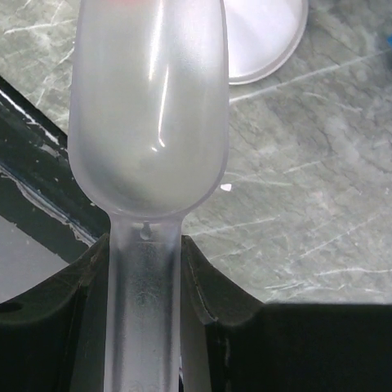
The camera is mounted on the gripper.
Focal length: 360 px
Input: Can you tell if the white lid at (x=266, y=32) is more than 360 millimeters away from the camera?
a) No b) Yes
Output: a
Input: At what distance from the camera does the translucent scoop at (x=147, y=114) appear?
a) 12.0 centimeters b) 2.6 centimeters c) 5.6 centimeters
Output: a
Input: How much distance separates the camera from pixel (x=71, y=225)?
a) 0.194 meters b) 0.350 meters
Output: b
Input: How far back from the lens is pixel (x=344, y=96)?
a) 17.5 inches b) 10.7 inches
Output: b
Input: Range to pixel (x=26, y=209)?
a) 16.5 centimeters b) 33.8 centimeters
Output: b
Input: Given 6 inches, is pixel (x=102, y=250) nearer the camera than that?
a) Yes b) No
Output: a
